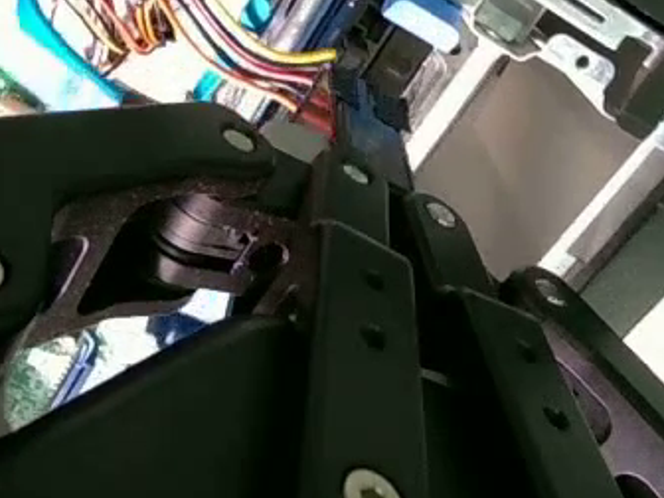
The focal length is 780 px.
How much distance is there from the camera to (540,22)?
0.173 metres

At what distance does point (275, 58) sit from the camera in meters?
0.167

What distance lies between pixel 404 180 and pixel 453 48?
4.7cm

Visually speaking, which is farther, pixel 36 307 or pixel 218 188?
pixel 218 188

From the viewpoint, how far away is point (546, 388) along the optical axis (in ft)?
0.304

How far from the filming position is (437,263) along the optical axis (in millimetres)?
116

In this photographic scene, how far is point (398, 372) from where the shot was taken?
3.22 inches

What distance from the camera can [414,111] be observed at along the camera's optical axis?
0.605 feet

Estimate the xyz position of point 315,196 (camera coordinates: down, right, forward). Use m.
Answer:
(-0.008, -0.002, 0.111)

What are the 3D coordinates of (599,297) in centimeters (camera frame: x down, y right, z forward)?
(1.1, 6.2, 18.6)

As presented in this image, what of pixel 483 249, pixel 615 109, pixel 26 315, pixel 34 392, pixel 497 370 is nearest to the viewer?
pixel 26 315

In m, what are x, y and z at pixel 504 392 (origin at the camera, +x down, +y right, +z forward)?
(0.016, 0.019, 0.089)

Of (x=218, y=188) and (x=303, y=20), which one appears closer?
(x=218, y=188)

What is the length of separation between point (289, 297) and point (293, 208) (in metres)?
0.024

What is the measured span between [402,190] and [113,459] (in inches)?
3.08

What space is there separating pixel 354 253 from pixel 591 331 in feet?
0.143

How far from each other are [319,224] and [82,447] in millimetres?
44

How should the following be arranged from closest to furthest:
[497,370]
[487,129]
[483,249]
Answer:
1. [497,370]
2. [483,249]
3. [487,129]

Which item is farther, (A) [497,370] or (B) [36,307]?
(A) [497,370]

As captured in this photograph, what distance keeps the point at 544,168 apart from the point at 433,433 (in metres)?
0.173

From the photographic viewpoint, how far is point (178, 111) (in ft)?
0.356

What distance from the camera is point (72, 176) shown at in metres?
0.086

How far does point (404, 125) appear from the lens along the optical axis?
0.151 metres
